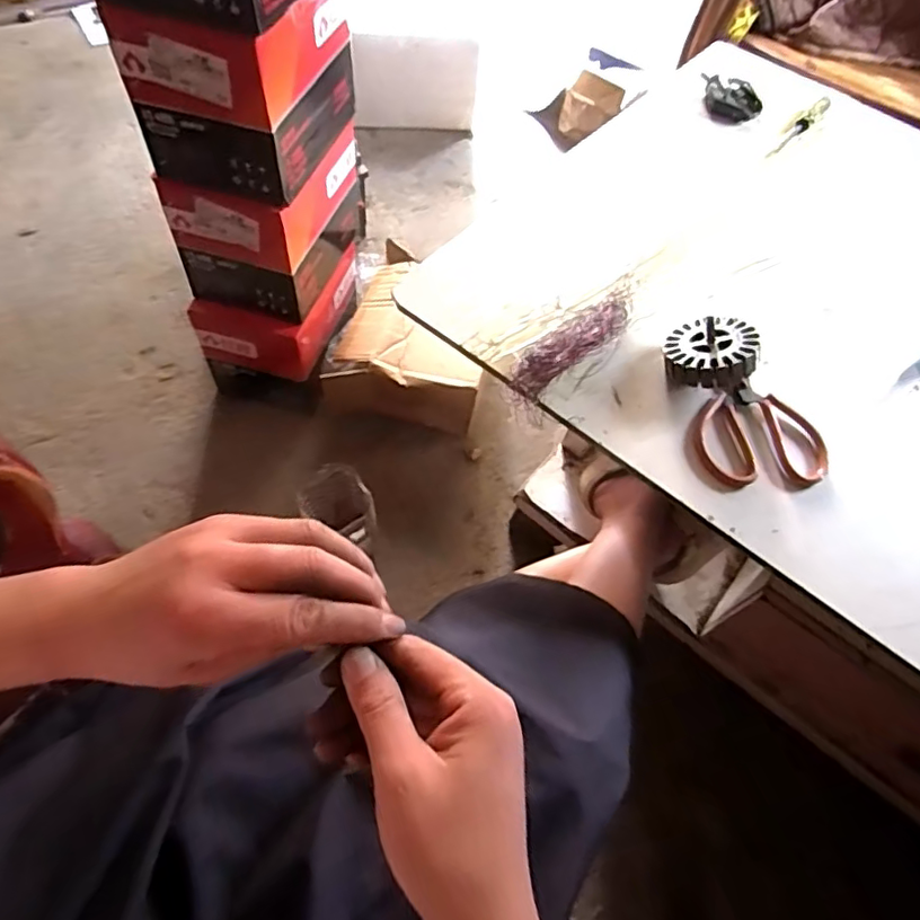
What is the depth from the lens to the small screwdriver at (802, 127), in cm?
87.6
